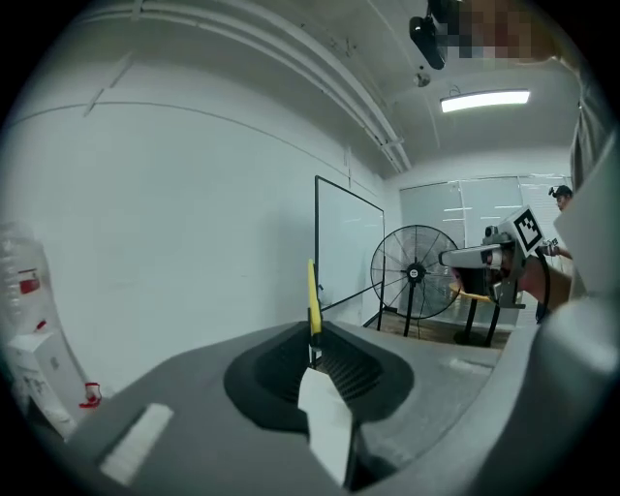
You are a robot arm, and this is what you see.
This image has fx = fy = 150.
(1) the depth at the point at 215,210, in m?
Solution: The point at 215,210 sits about 0.735 m away.
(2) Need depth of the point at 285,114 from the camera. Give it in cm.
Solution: Close to 104.2 cm.
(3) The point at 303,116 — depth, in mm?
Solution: 1196 mm.
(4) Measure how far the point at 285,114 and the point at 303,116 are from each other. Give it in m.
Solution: Roughly 0.259 m.
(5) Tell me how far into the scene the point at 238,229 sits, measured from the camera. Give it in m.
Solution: The camera is 0.831 m from the point at 238,229.
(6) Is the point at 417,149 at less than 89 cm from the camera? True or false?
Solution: False
